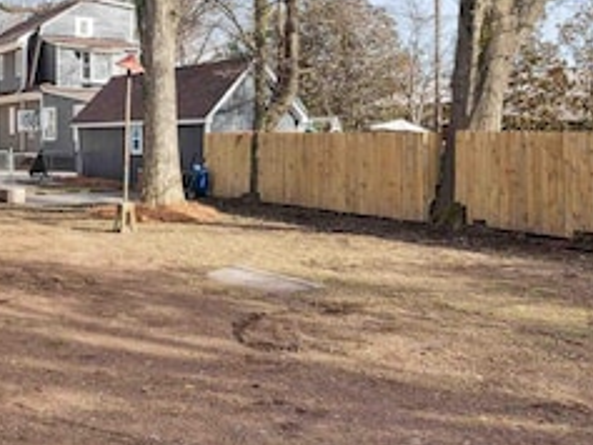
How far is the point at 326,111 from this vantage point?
32.7 meters

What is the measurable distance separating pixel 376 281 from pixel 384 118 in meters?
24.7

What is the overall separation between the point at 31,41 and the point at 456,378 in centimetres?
3200

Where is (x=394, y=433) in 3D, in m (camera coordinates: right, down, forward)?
(0.44, 1.01, 4.50)

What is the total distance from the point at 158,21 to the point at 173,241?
4.72m

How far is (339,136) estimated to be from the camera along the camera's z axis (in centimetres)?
1624

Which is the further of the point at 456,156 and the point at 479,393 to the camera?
the point at 456,156

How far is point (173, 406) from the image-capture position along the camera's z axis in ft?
15.2

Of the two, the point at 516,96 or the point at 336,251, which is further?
the point at 516,96

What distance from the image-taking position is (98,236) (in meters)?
11.8

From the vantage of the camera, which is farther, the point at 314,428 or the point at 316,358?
the point at 316,358

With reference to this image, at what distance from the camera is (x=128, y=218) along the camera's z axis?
12557 millimetres

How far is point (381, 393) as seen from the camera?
17.0 feet

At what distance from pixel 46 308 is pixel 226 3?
17838 mm

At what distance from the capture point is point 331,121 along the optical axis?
2896 centimetres

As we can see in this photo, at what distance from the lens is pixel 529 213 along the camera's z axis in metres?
13.0

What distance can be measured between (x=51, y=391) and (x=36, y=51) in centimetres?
3177

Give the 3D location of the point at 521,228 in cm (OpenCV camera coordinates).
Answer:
(302, 4, 1314)

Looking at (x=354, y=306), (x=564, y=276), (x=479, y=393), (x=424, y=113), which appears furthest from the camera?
(x=424, y=113)

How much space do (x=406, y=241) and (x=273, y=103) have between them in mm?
10464

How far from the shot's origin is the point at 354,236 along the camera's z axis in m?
13.4

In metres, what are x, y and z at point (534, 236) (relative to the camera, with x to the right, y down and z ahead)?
(3.15, 0.14, 13.02)

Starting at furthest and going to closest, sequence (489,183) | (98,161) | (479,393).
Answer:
1. (98,161)
2. (489,183)
3. (479,393)
